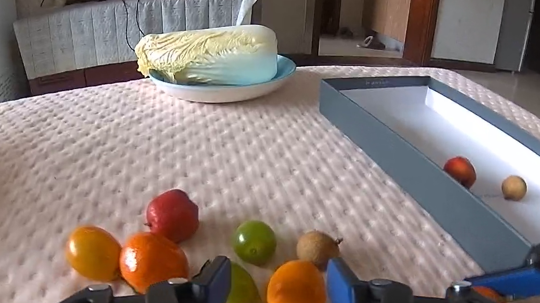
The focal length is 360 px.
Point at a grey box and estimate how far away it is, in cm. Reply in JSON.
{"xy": [496, 232], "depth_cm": 19.9}
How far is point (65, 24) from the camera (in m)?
1.38
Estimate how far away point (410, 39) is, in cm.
260.9
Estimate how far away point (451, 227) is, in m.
0.24
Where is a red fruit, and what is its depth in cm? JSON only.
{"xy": [172, 215], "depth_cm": 21.8}
